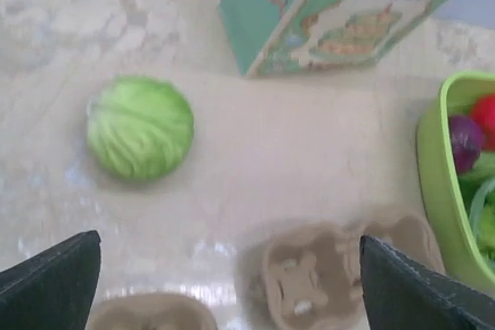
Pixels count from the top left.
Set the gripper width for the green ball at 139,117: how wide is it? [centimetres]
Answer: 9.2
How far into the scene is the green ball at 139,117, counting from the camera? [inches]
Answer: 15.1
